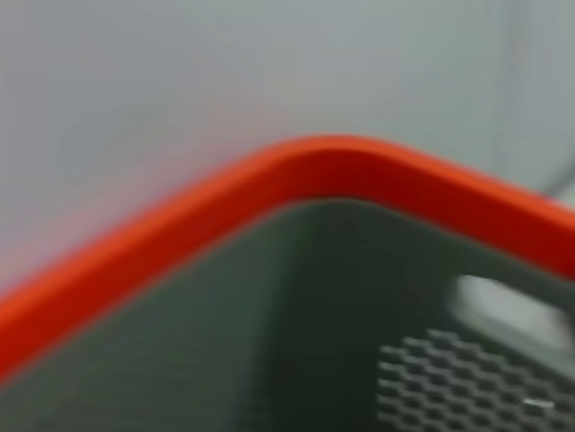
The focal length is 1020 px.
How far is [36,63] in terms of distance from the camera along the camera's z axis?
0.978ft

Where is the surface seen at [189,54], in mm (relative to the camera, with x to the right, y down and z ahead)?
(-33, -54, 344)

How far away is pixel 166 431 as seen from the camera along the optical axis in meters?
0.393

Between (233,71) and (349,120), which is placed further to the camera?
(349,120)

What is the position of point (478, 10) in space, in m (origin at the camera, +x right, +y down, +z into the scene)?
(0.090, -0.097, 0.480)

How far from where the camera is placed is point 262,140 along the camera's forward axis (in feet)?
1.287

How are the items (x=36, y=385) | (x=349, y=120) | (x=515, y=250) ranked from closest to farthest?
(x=36, y=385) < (x=515, y=250) < (x=349, y=120)

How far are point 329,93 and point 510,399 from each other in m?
0.141

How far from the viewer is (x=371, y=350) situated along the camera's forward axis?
17.21 inches

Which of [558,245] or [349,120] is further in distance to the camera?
[349,120]

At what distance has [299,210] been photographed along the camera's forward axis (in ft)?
1.283

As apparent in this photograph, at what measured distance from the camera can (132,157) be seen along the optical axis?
13.54 inches

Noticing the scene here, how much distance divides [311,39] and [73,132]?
0.113 m

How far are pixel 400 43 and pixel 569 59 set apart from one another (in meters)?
0.182

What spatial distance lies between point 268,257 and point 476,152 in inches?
7.54

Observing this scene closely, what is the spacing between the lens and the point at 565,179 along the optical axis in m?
0.660

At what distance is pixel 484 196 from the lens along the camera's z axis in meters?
0.373

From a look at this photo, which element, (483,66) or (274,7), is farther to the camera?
(483,66)

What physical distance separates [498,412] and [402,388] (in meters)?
0.044

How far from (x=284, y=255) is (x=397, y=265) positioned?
4.7 centimetres

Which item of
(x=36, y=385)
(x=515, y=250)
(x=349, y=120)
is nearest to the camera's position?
(x=36, y=385)

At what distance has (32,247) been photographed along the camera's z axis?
0.327m

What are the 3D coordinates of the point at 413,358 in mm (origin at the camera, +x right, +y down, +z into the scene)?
(53, 59, 434)
